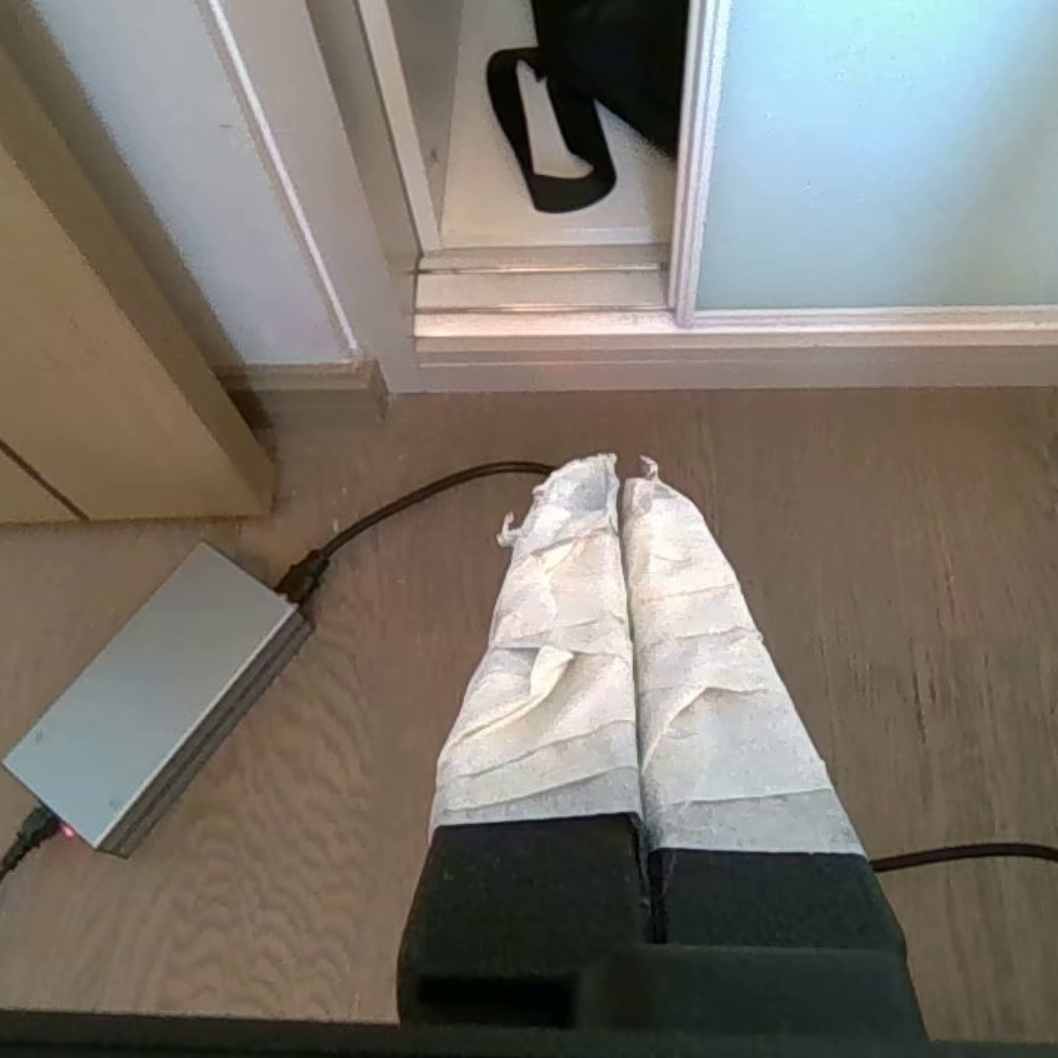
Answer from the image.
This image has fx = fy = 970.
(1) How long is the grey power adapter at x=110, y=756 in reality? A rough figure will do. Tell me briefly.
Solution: Roughly 218 mm at its longest.
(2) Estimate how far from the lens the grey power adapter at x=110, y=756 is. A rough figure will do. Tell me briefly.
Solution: Close to 700 mm.
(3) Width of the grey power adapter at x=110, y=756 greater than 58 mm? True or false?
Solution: True
